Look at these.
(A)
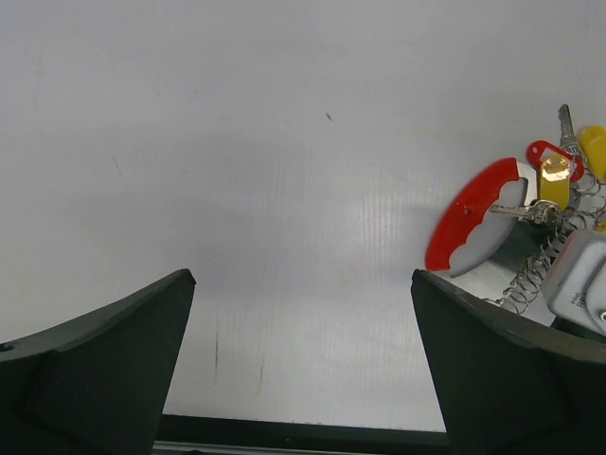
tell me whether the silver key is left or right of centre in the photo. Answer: right
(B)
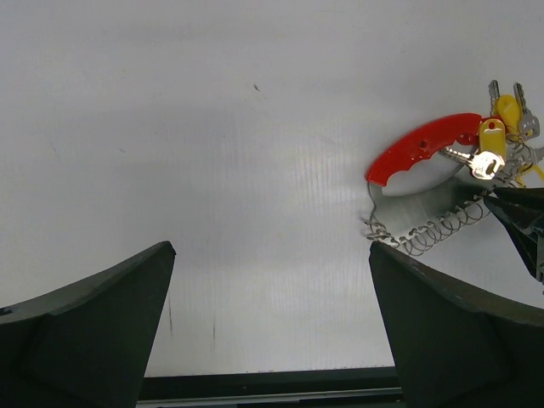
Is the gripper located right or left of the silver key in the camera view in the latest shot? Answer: left
